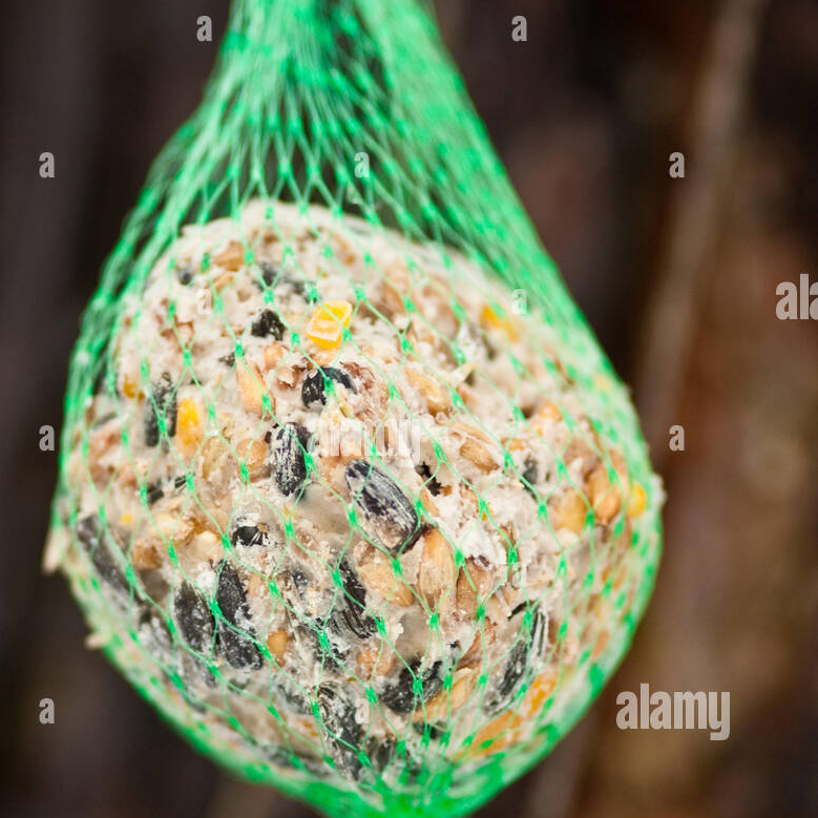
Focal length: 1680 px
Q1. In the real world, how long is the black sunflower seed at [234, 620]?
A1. That's around 0.5 inches.

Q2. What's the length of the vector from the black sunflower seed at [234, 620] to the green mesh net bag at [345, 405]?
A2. That's roughly 1.0 inches.

